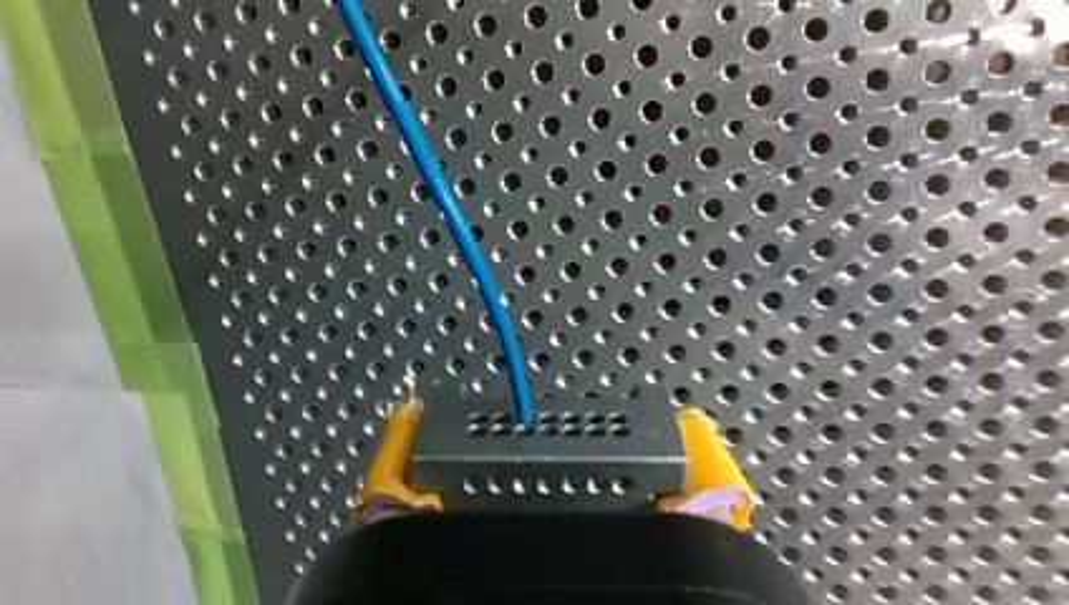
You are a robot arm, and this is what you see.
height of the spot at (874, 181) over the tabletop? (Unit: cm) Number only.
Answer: 0.0
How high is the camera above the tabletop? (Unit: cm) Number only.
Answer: 30.6
